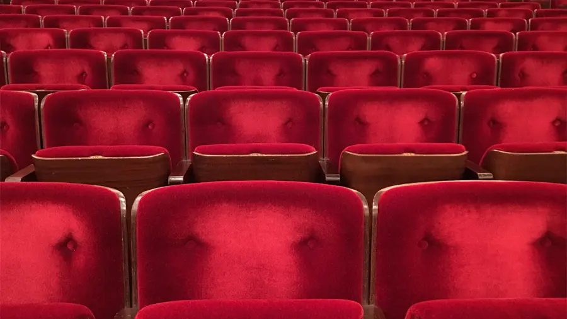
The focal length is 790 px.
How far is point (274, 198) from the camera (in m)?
2.311
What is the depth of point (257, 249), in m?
2.335
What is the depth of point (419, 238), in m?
2.341
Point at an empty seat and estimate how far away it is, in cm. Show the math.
Position in the image: (58, 67)
Edge pixels: (8, 65), (105, 68)
Size in pixels = √((105 - 8)² + (68 - 65)²) = 97 px
Real size ≈ 51.0 cm
Depth = focal length · real size / size in pixels = 790 · 51.0 / 97 = 415.4 cm
